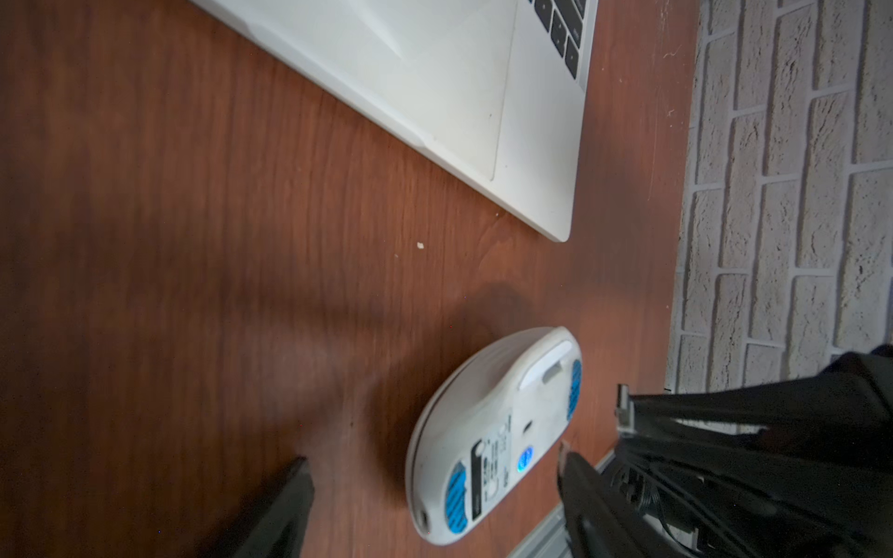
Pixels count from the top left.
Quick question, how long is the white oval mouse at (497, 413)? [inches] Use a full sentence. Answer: At full length, the white oval mouse at (497, 413) measures close to 3.9 in.
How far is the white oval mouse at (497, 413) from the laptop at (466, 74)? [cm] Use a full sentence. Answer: The estimated distance from the laptop at (466, 74) to the white oval mouse at (497, 413) is 12.5 cm.
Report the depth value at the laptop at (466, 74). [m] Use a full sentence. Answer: Seen from the camera, the laptop at (466, 74) lies at a depth of 0.125 m.
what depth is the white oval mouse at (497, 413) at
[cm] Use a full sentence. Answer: The white oval mouse at (497, 413) sits 11.7 cm from the camera.
